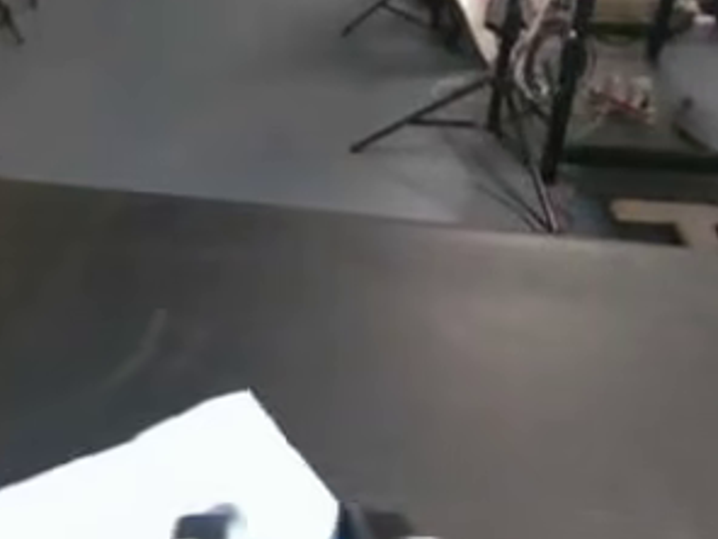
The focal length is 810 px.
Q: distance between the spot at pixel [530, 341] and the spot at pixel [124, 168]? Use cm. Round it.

192 cm

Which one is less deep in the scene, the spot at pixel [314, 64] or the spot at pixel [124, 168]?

the spot at pixel [124, 168]

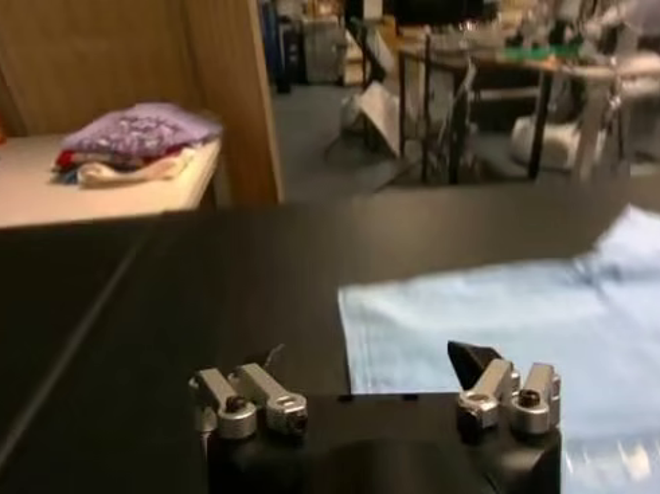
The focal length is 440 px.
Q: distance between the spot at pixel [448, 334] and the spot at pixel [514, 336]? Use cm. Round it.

6 cm

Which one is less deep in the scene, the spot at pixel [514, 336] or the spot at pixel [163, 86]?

the spot at pixel [514, 336]

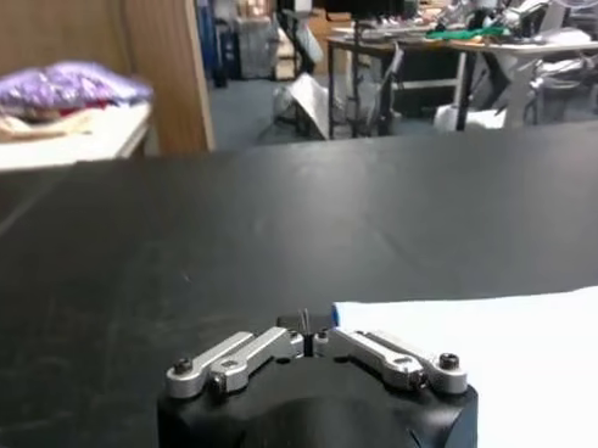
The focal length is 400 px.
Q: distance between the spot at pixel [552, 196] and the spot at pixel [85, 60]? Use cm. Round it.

123 cm

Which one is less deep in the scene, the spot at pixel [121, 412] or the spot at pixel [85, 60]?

the spot at pixel [121, 412]

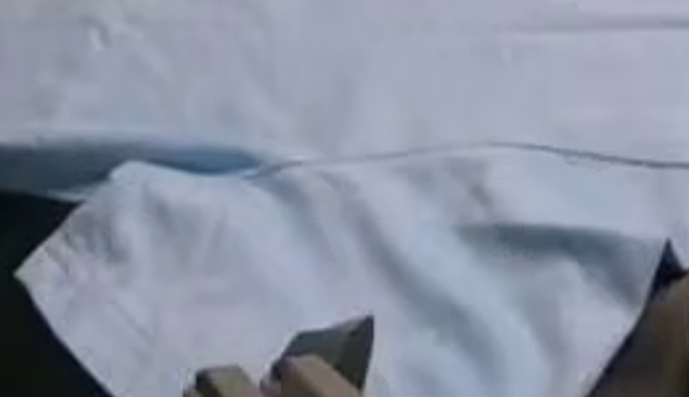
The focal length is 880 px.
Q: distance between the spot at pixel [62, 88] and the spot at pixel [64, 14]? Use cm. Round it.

6 cm

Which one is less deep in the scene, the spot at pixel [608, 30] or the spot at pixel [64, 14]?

the spot at pixel [608, 30]

